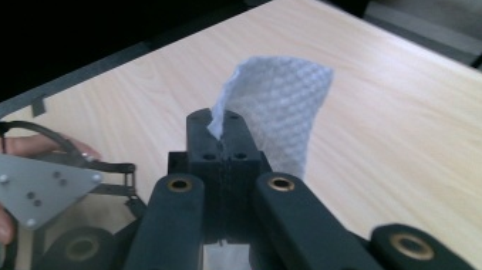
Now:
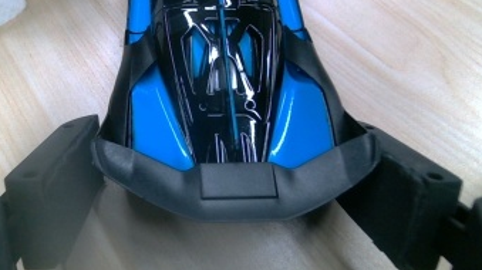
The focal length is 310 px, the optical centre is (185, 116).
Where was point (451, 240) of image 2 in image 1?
on the gripper
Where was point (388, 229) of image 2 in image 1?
on the gripper
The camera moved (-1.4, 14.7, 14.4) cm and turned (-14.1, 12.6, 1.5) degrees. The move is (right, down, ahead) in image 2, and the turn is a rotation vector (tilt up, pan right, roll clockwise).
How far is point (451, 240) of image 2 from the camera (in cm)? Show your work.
In image 1: it moves with the camera, so can't triangulate
Depth ~ 5.7 cm
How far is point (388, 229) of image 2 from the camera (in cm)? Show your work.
In image 1: it moves with the camera, so can't triangulate
Depth ~ 6.6 cm
